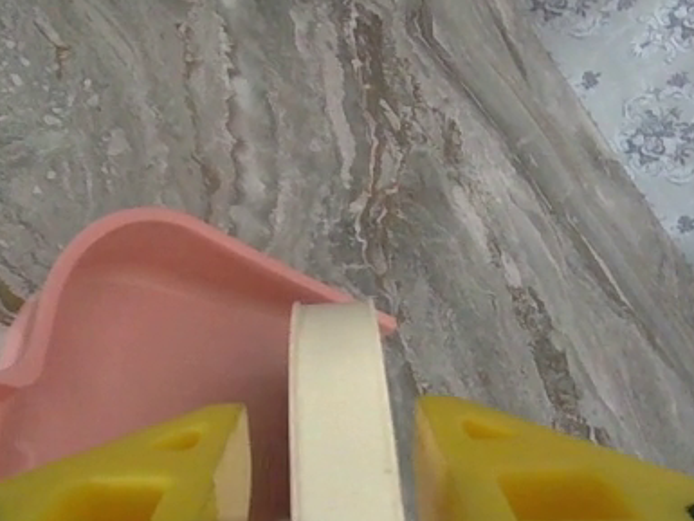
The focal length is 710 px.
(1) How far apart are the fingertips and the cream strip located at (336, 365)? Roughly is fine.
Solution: 1 cm
